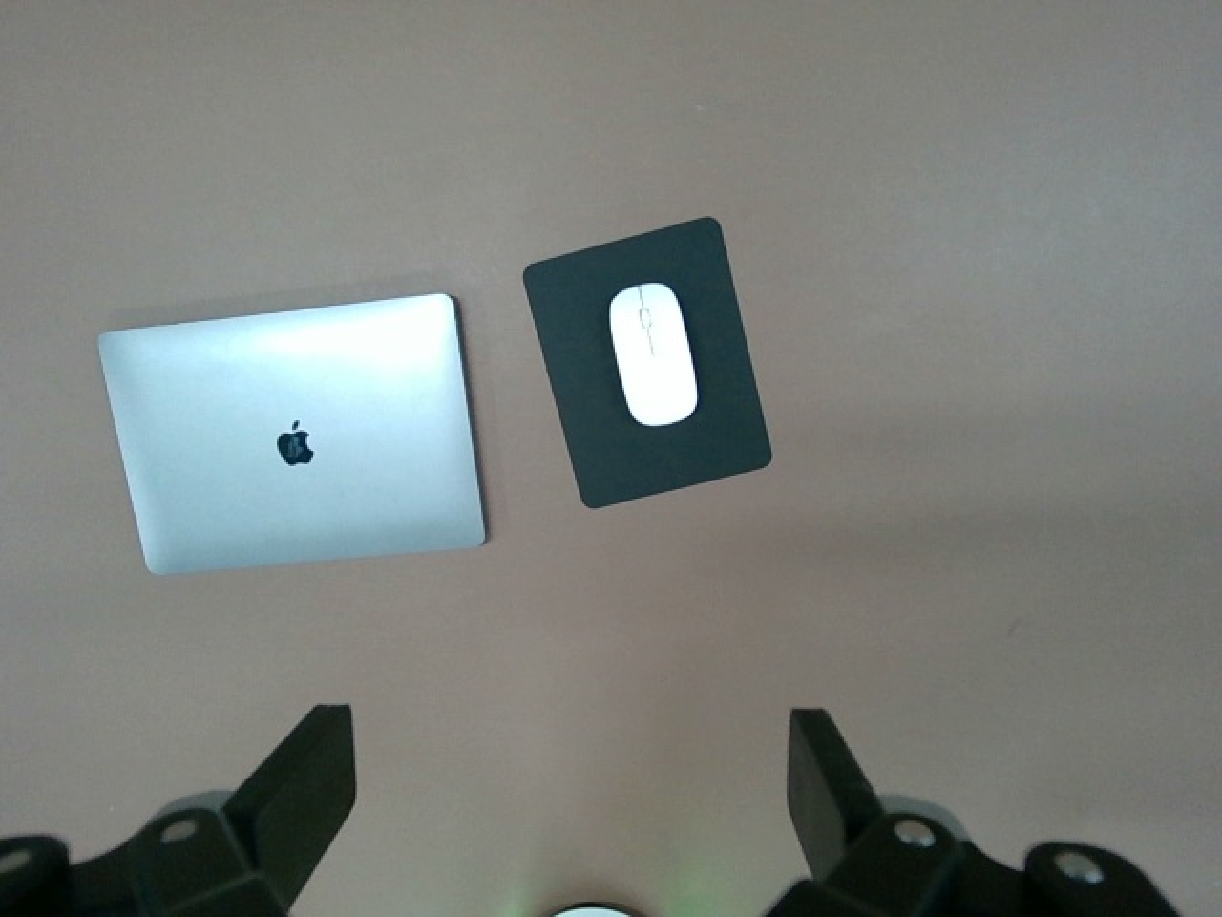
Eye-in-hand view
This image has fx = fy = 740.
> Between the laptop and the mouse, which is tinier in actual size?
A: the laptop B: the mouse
B: the mouse
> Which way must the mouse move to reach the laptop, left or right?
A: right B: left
B: left
